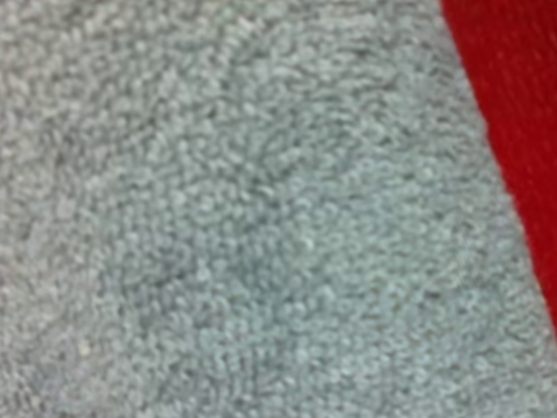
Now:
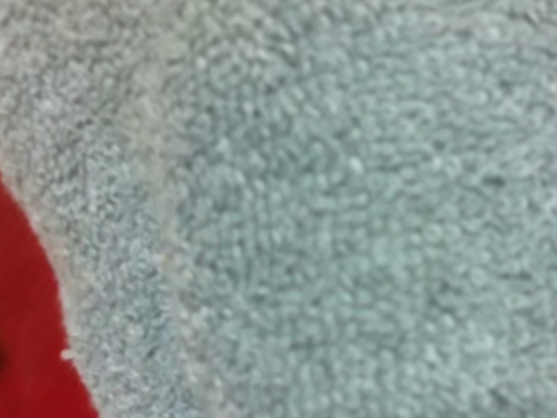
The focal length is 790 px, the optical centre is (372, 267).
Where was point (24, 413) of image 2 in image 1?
out of view
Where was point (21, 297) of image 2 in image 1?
out of view
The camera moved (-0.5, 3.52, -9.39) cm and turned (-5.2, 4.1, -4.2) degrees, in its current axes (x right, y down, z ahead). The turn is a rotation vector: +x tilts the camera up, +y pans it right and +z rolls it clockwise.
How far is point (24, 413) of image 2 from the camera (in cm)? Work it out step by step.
Same point in image 1: out of view, so can't triangulate
Estimated depth ≈ 24.3 cm
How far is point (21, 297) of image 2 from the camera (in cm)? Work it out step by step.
Same point in image 1: out of view, so can't triangulate
Estimated depth ≈ 24.0 cm
